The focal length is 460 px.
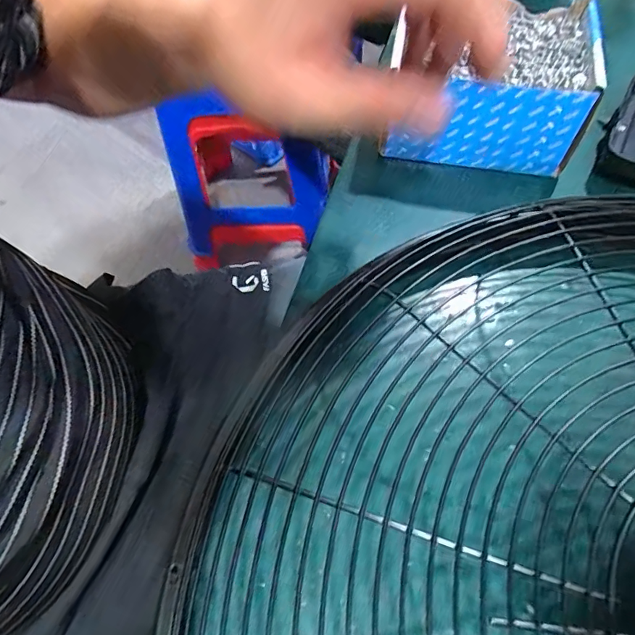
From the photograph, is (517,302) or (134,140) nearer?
(517,302)

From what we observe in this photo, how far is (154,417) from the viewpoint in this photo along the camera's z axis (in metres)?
0.387

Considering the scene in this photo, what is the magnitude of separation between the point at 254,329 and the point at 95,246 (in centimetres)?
101.9

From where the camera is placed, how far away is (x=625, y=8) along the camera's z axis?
16.11 inches

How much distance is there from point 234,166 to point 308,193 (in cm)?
45.8

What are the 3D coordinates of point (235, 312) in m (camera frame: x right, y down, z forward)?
(-0.081, -0.005, 0.461)

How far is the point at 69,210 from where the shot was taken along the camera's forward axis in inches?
50.14

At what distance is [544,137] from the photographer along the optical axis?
301 millimetres

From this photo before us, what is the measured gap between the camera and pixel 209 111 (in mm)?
835

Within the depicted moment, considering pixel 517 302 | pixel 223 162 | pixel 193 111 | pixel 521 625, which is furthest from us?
pixel 223 162

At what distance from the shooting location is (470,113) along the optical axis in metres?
0.296

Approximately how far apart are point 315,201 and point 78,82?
703 mm

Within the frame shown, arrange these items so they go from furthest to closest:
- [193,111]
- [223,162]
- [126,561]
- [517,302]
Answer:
[223,162], [193,111], [126,561], [517,302]

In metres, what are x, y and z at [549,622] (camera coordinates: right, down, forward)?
(0.076, 0.100, 0.154)

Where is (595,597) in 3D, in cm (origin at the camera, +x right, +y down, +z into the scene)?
(9.2, 9.2, 15.6)

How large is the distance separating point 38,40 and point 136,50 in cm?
7.4

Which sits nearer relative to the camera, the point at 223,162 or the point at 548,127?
the point at 548,127

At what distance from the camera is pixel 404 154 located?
34.3 cm

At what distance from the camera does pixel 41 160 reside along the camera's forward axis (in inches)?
49.19

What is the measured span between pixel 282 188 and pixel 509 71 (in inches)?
40.02

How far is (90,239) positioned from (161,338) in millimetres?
1013

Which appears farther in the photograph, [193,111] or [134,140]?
[134,140]

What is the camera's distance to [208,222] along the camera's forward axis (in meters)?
1.056
